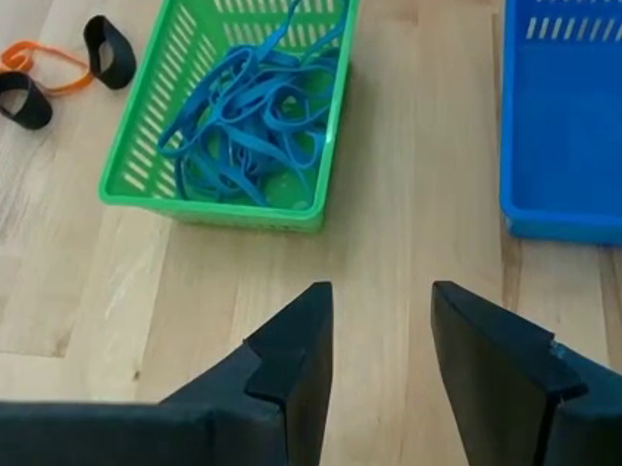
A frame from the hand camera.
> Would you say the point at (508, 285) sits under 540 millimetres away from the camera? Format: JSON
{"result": true}
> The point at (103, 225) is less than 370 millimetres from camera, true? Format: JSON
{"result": true}
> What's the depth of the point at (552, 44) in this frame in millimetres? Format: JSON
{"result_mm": 276}
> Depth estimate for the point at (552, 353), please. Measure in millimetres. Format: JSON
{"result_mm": 69}
